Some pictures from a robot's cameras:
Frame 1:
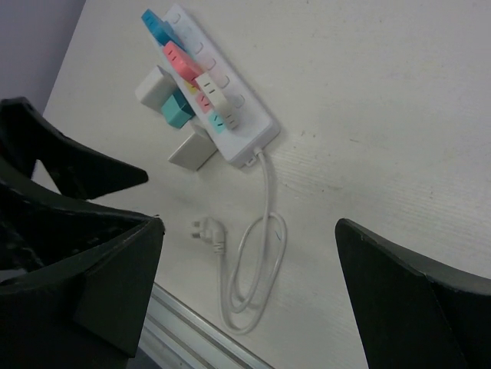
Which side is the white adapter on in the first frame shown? Left
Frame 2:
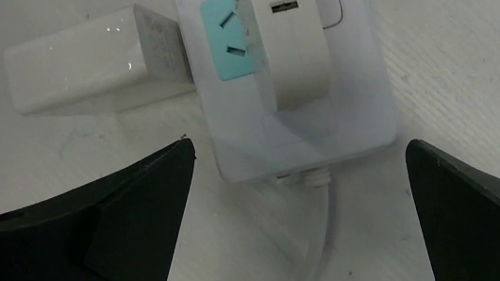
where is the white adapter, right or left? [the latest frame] Left
